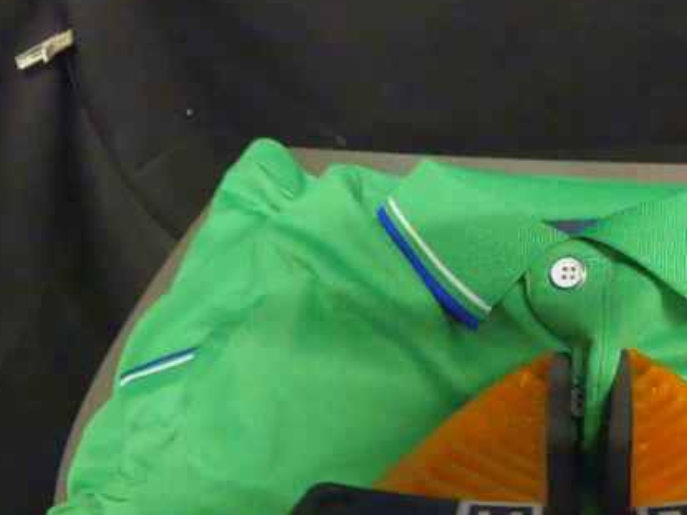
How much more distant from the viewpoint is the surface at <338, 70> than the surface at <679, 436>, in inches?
Around 27.3 inches
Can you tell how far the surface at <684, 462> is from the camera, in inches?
Around 3.3 inches
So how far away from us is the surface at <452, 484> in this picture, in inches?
Around 3.8 inches
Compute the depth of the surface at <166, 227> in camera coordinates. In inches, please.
Around 47.6 inches
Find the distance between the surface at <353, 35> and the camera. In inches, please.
Around 28.6 inches
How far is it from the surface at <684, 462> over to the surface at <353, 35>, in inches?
Around 30.0 inches
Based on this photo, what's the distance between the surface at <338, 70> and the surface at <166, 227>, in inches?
Around 24.9 inches
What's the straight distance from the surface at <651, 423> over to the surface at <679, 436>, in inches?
Around 0.3 inches
